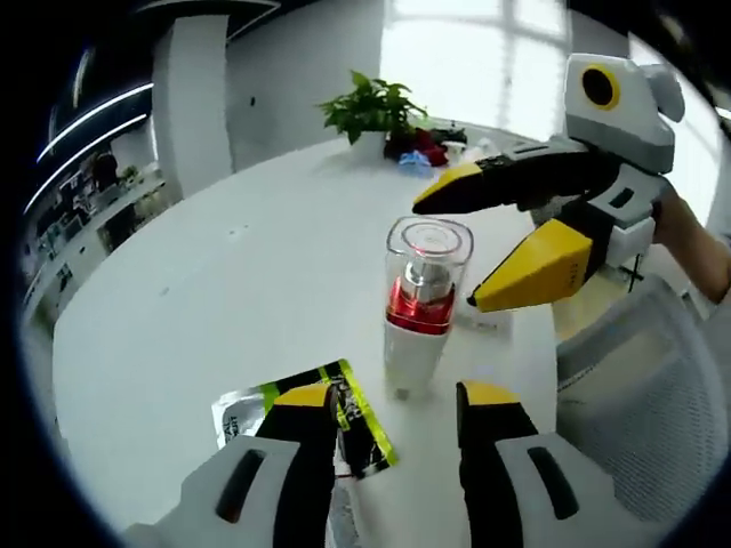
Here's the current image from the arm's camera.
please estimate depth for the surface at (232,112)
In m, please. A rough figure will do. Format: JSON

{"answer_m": 1.95}

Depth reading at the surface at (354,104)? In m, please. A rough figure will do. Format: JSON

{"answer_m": 0.71}

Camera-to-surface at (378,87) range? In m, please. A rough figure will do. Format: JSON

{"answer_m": 0.71}

